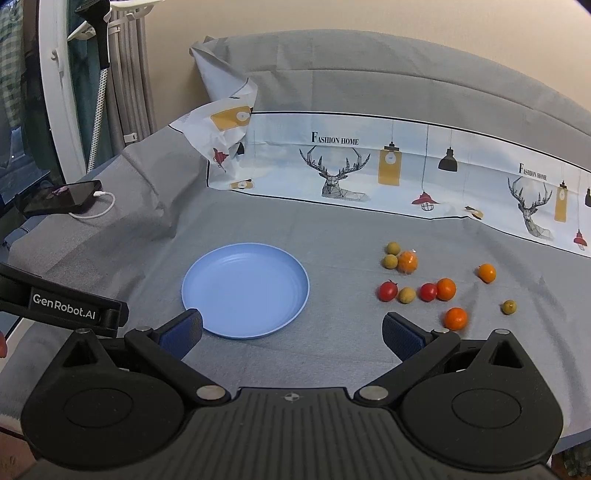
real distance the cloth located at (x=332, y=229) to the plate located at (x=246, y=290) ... 9 inches
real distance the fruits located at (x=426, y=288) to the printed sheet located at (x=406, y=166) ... 16 inches
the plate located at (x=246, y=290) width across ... 8 inches
